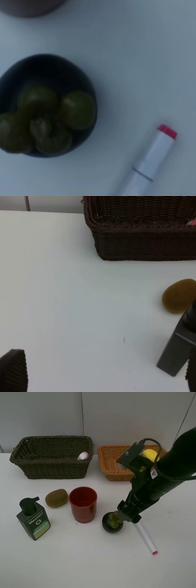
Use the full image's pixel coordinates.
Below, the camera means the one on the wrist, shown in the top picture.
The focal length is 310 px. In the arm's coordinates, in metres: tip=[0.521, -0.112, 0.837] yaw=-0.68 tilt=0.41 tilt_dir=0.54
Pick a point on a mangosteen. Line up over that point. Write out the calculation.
Mangosteen: at (42, 106)
Spot straight below the gripper: (85, 137)
Offset right in the picture ≈ -0.026 m
Offset up in the picture ≈ 0.023 m
Picture right, in the arm's axes = (cos(yaw), sin(yaw)) = (cos(-0.68), sin(-0.68)) = (0.778, -0.629)
Picture up, in the arm's axes = (-sin(yaw), cos(yaw)) = (0.629, 0.778)
Move = offset right × picture right + offset up × picture up = -0.026 × (0.778, -0.629) + 0.023 × (0.629, 0.778) = (-0.006, 0.034) m
Goal = tip + move = (0.521, -0.112) + (-0.006, 0.034) = (0.515, -0.078) m
Distance to move = √((-0.006)² + 0.034²) = 0.035 m
Lined up to begin with (within 0.02 m)? 0.035 ≥ 0.02, so no
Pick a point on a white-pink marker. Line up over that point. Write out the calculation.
White-pink marker: at (148, 168)
Spot straight below the gripper: (85, 137)
Offset right in the picture ≈ 0.052 m
Offset up in the picture ≈ -0.029 m
Picture right, in the arm's axes = (cos(yaw), sin(yaw)) = (cos(-0.68), sin(-0.68)) = (0.778, -0.629)
Picture up, in the arm's axes = (-sin(yaw), cos(yaw)) = (0.629, 0.778)
Move = offset right × picture right + offset up × picture up = 0.052 × (0.778, -0.629) + (-0.029) × (0.629, 0.778) = (0.022, -0.055) m
Goal = tip + move = (0.521, -0.112) + (0.022, -0.055) = (0.543, -0.167) m
Distance to move = √(0.022² + (-0.055)²) = 0.059 m
Lined up to begin with (within 0.02 m)? 0.059 ≥ 0.02, so no
